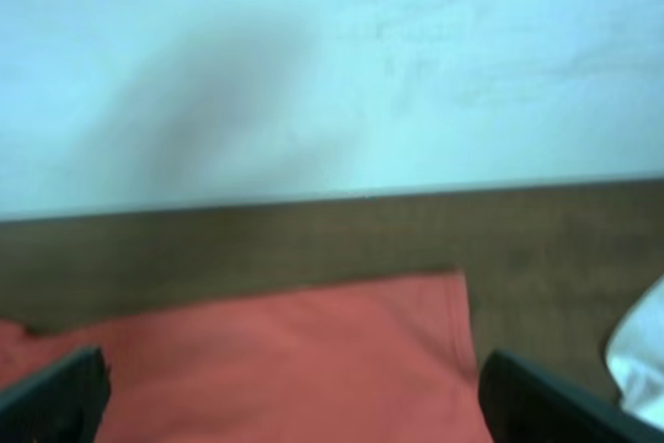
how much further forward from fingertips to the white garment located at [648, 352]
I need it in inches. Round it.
5
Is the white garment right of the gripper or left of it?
right
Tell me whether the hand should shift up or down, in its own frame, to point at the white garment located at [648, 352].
down
